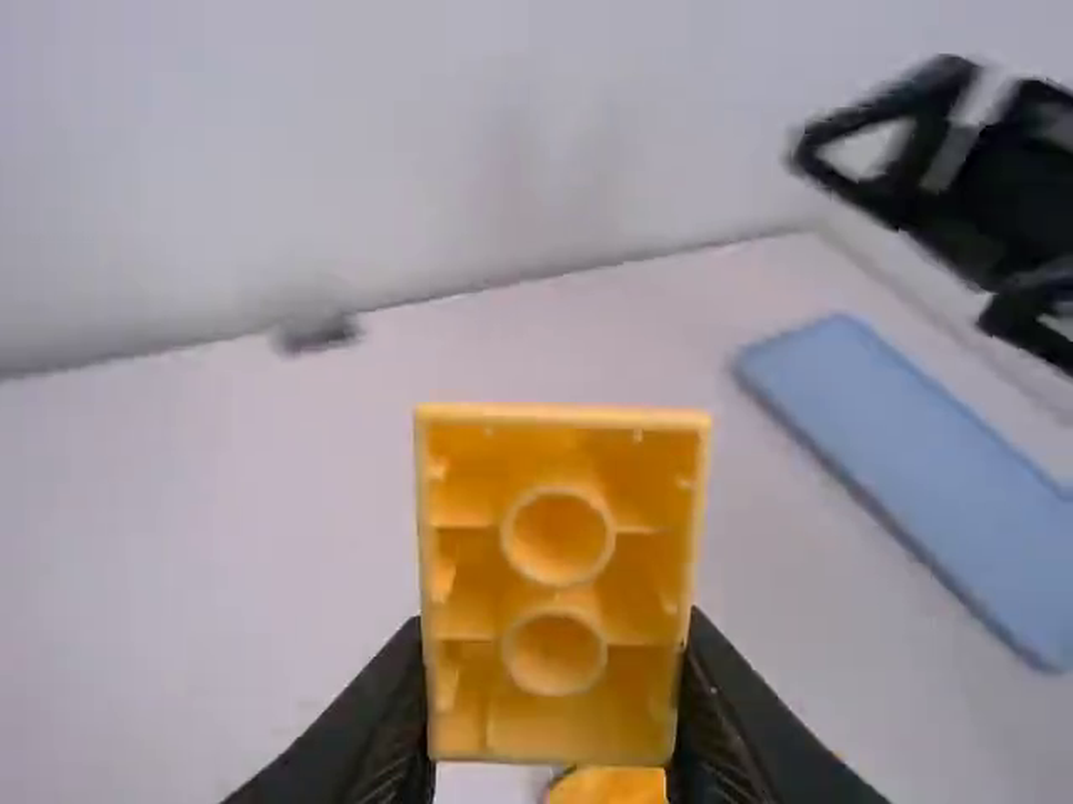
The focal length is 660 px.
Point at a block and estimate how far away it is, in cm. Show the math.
Location: (560, 515)
Edges: (420, 581), (690, 588)
Apparent span = √((690 - 420)² + (588 - 581)²) = 270 px
Real span ≈ 3.2 cm
Distance = focal length · real span / apparent span = 660 · 3.2 / 270 = 7.8 cm
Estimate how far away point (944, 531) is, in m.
0.592
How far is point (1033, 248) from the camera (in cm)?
23.8
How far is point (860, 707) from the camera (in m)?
0.440
